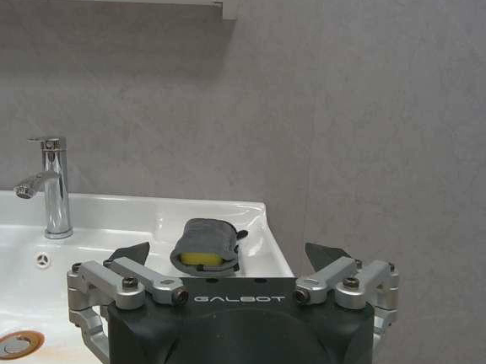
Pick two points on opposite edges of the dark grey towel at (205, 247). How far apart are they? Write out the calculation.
Actual span ≈ 9.5 cm
Edge pixels: (178, 240), (237, 255)
Apparent span = √((237 - 178)² + (255 - 240)²) = 61 px
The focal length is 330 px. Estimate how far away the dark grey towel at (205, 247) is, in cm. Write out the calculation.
Depth = focal length × actual span / apparent span = 330 × 9.5 / 61 = 51.4 cm
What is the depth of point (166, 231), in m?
0.651
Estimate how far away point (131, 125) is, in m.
0.676
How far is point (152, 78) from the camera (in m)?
0.662
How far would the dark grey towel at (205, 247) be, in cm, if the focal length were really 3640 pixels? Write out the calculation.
Depth = focal length × actual span / apparent span = 3640 × 9.5 / 61 = 566.9 cm
